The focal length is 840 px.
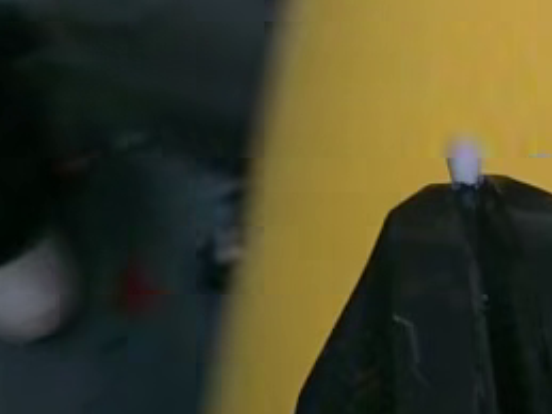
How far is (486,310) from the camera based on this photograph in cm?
7.5

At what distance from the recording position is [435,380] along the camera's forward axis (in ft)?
0.212

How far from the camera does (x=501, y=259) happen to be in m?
0.077

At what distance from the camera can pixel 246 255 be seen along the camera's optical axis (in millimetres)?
156

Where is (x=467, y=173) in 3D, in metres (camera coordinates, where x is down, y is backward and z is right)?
(-0.004, -0.109, 0.026)

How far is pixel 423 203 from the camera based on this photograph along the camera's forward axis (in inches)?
3.34

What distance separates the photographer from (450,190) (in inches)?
3.48

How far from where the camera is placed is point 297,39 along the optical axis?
17.0 cm

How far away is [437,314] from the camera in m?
0.069

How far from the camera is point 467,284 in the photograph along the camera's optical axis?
0.072m
